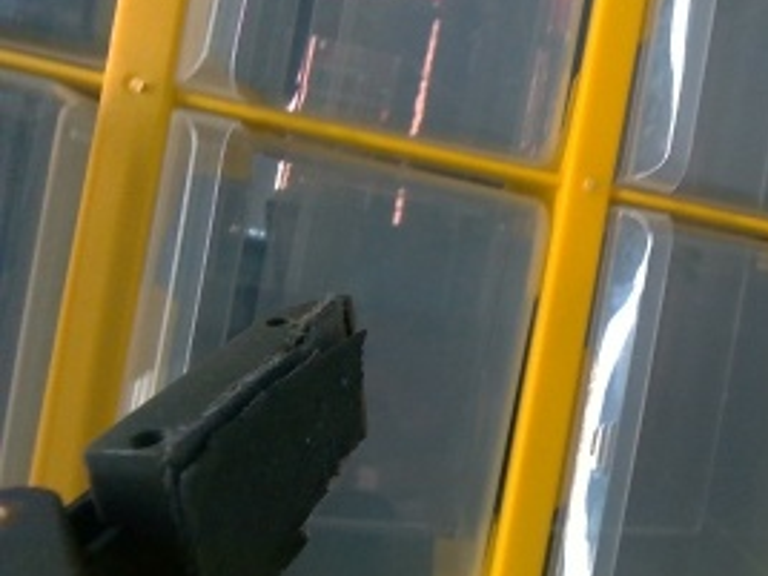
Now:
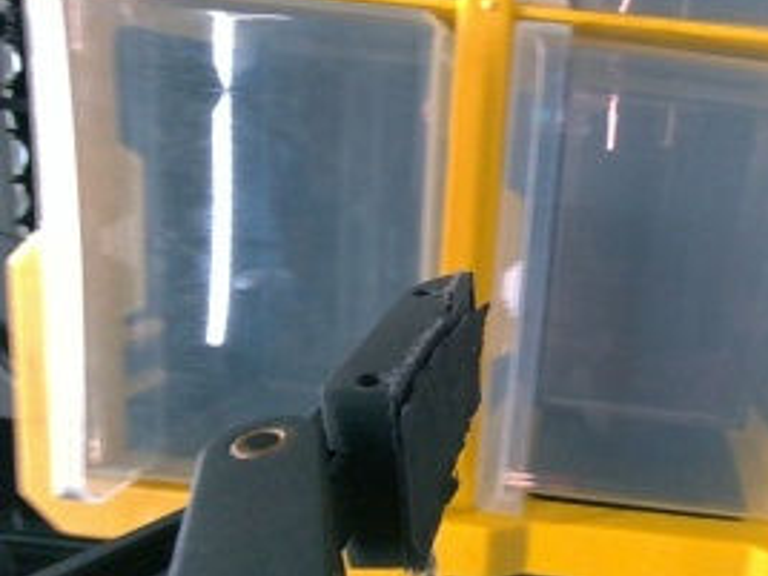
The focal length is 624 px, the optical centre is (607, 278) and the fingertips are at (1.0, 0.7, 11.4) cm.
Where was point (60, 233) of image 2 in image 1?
out of view
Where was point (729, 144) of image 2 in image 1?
[411, 253]
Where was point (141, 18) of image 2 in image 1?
out of view
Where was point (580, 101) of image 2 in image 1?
[246, 199]
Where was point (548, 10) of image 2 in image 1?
[215, 101]
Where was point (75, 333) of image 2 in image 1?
out of view
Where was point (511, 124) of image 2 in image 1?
[159, 219]
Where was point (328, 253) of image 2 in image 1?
out of view
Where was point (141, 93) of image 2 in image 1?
out of view
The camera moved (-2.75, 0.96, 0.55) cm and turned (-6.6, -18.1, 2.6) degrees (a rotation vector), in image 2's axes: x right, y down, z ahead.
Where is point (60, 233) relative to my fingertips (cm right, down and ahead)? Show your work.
Match in image 1: out of view, so can't triangulate
Depth by eye ≈ 13.9 cm
Right of the camera = (x − centre x) × depth ÷ focal length = (60 − 607) × 13.9 ÷ 624 = -12.2 cm
Down from the camera = (y − centre y) × depth ÷ focal length = (233 − 278) × 13.9 ÷ 624 = -1.0 cm
Offset = (right, down, depth) − fingertips = (-12.2, -1.0, 13.9) − (1.0, 0.7, 11.4) = (-13.2, -1.7, 2.5) cm
If I closed now, would that point be between the fingertips? no
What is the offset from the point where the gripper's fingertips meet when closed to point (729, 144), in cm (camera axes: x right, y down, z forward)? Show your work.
Match in image 1: (411, 253)
Lens distortion: small
With the camera's turn undone = (411, 253) rotated by (6.6, 18.1, -2.6) degrees = (611, 187)
Parallax in x = 611 − 729 = -118 px
Pixels from centre = 611 − 607 = 4 px
Depth = (focal length × move right − pixels from centre × move ahead) ÷ parallax = (624 × (-2.75) − 4 × 0.55) ÷ (-118) = (-1716 − 2.2) ÷ (-118) = -1718.2 ÷ (-118) = 14.6 cm
Right of the camera = (x − centre x) × depth ÷ focal length = (729 − 607) × 14.6 ÷ 624 = 2.9 cm
Down from the camera = (y − centre y) × depth ÷ focal length = (144 − 278) × 14.6 ÷ 624 = -3.1 cm
Offset = (right, down, depth) − fingertips = (2.9, -3.1, 14.6) − (1.0, 0.7, 11.4) = (1.9, -3.8, 3.2) cm
If I closed now, would that point be between the fingertips? no
